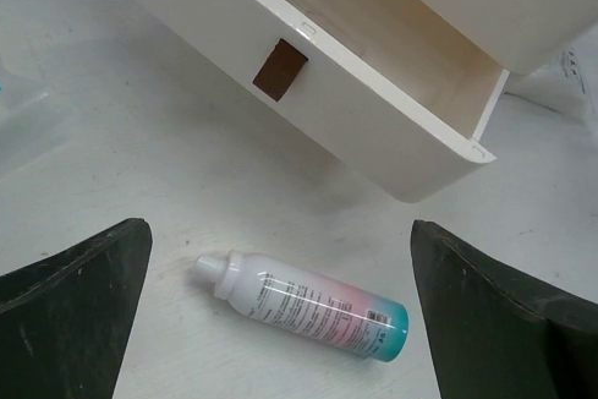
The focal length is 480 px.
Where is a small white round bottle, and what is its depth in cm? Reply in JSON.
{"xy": [313, 306], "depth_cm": 32.5}
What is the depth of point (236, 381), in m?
0.33
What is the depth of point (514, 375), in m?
0.08
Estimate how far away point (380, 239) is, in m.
0.41
